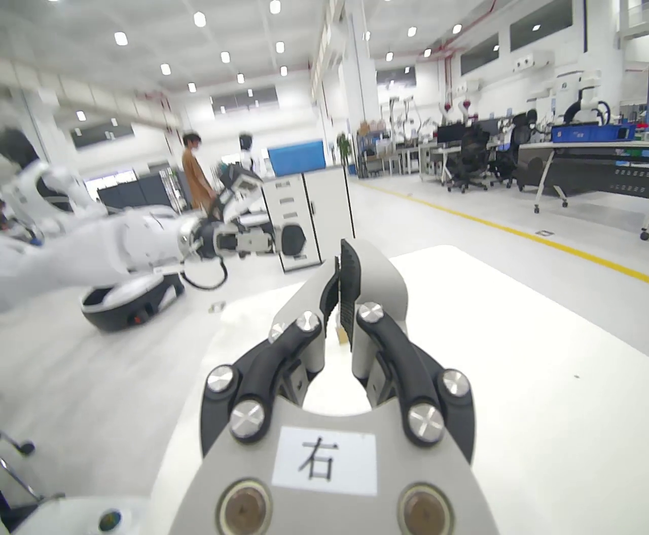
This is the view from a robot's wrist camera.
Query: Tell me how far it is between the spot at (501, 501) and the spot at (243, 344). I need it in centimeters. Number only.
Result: 41.2
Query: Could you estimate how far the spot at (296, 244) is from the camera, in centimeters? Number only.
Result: 36.0
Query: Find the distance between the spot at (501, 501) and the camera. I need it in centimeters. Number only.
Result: 17.6
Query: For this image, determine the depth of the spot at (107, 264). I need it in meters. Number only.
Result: 0.349
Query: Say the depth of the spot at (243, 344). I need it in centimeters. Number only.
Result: 45.6
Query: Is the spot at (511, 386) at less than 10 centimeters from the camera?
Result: No
